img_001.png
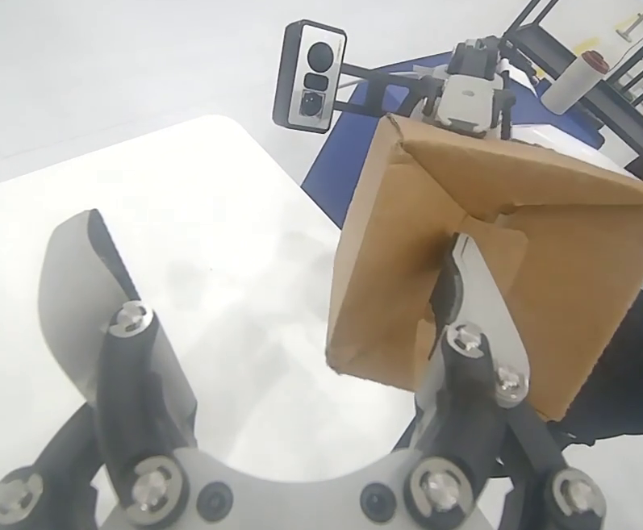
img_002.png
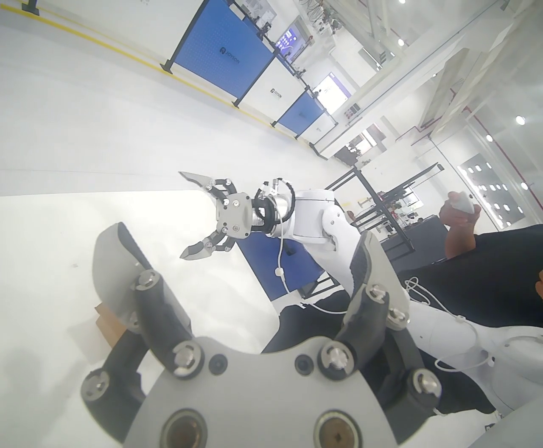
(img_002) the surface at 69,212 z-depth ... 439 mm.
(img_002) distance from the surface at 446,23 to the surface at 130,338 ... 6534 mm.
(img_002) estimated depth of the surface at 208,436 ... 42 mm.
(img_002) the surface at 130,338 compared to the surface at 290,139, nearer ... The surface at 130,338.
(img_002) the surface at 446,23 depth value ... 3517 mm.
